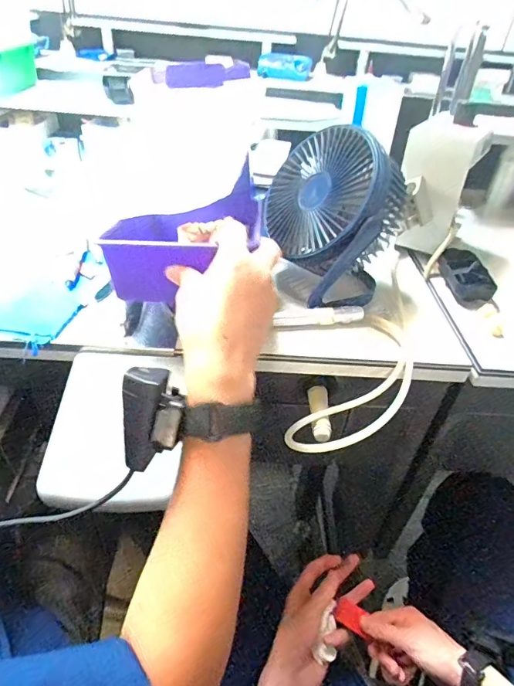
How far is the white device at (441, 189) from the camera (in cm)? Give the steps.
Endpoints: (458, 124), (398, 245)
Actual span ≈ 18.8 cm
Apparent span = √((458 − 398)² + (245 − 124)²) = 135 px
Focal length ≈ 430 px
Depth = focal length × actual span ÷ apparent span = 430 × 18.8 ÷ 135 = 59.9 cm
